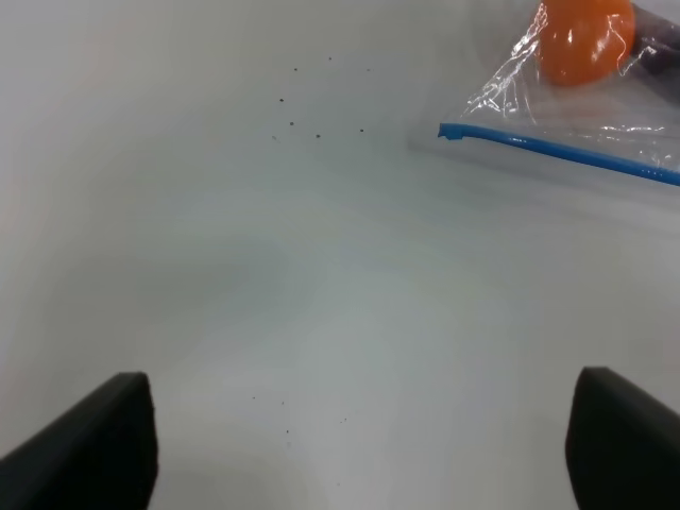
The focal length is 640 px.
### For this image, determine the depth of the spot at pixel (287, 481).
0.362 metres

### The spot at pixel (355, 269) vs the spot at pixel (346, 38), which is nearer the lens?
the spot at pixel (355, 269)

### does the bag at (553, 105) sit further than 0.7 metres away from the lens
no

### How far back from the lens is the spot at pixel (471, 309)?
0.428 metres

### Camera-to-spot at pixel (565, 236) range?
0.465 metres

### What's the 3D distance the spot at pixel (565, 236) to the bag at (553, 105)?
0.121 metres

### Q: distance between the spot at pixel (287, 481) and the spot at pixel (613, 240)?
0.281 metres

